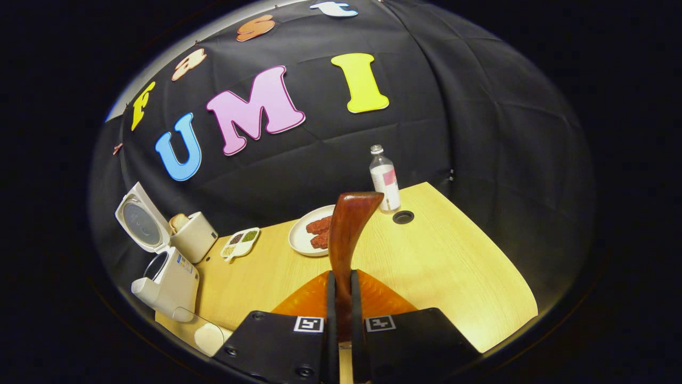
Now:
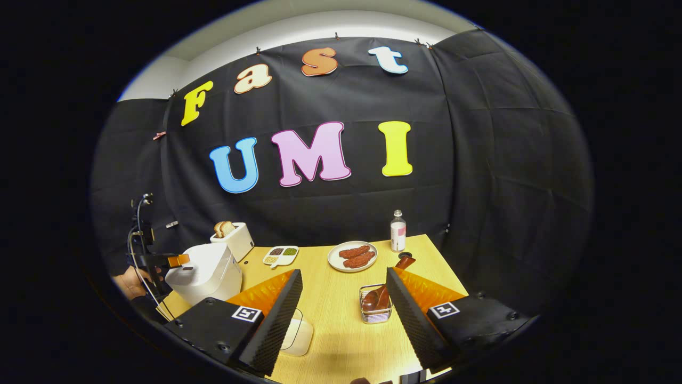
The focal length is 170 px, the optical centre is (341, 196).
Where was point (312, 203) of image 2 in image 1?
[267, 167]
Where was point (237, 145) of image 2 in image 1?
[176, 126]
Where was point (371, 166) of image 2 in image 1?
[330, 105]
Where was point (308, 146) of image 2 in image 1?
[246, 100]
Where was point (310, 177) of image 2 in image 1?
[255, 135]
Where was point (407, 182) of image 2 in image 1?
[385, 118]
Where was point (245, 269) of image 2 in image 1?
[204, 268]
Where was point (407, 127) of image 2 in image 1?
[369, 57]
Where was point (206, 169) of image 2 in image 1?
[157, 164]
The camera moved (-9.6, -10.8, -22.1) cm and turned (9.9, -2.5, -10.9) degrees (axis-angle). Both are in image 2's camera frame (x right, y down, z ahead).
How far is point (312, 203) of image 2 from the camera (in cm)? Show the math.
In image 1: (267, 167)
Lens distortion: too large to triangulate
Depth ≈ 84.4 cm
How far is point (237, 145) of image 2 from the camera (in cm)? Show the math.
In image 1: (176, 126)
Lens distortion: too large to triangulate
Depth ≈ 74.3 cm
